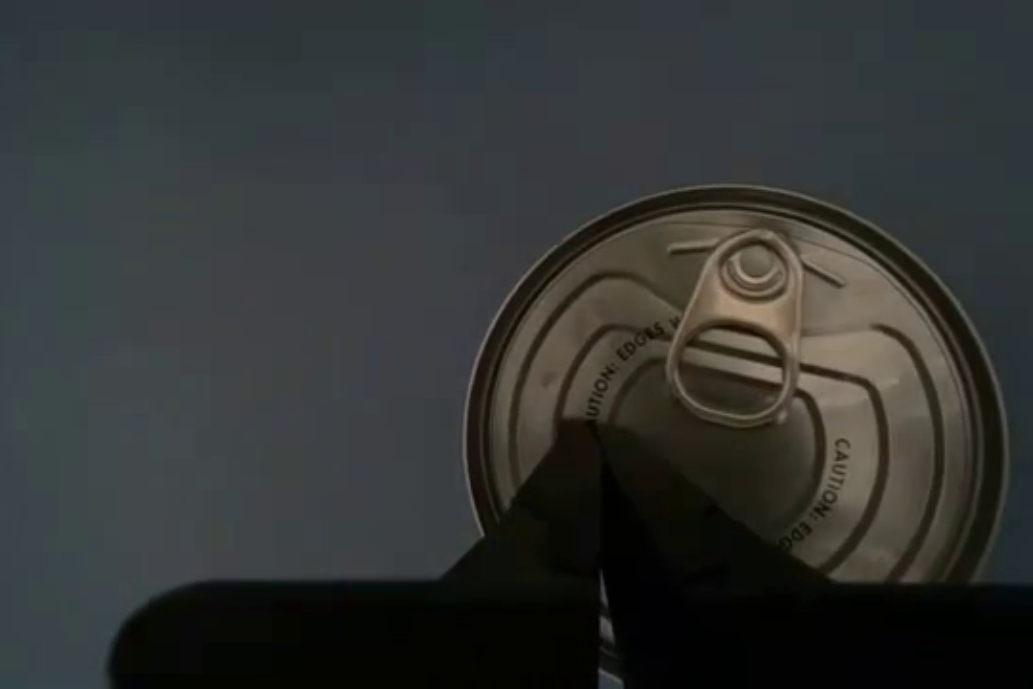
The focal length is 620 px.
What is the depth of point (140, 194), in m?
0.155
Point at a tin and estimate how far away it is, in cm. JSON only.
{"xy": [867, 485], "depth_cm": 11.6}
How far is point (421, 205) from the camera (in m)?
0.141
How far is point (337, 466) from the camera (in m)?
0.147
